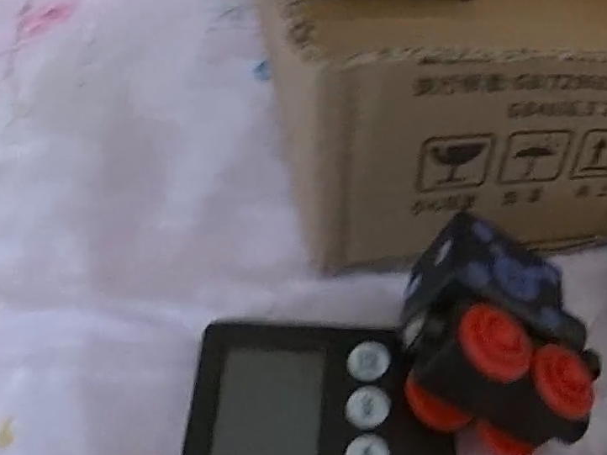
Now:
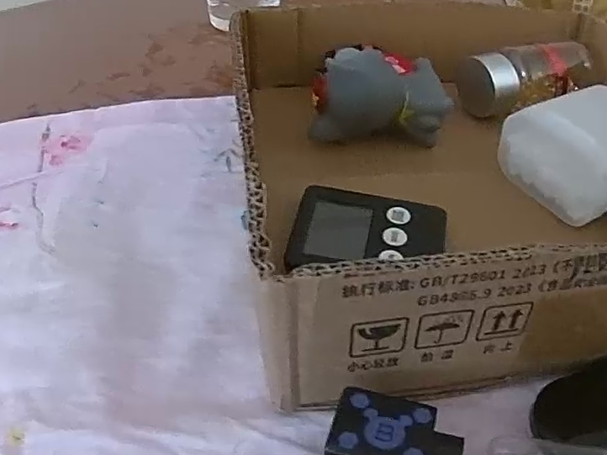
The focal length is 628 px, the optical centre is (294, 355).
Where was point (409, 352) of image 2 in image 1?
[490, 188]
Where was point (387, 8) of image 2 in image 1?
out of view
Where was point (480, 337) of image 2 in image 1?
[575, 174]
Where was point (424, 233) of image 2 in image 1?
hidden
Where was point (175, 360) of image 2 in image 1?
[181, 219]
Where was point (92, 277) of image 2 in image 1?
[77, 137]
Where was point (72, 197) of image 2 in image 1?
[55, 61]
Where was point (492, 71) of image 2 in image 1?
out of view
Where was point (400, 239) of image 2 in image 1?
hidden
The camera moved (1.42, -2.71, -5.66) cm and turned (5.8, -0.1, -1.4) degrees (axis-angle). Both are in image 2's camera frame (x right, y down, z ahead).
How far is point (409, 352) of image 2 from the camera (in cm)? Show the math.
Match in image 1: (490, 188)
Lens distortion: too large to triangulate
Depth by eye ≈ 22.4 cm
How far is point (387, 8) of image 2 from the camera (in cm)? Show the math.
Match in image 1: out of view, so can't triangulate
Depth by eye ≈ 35.0 cm
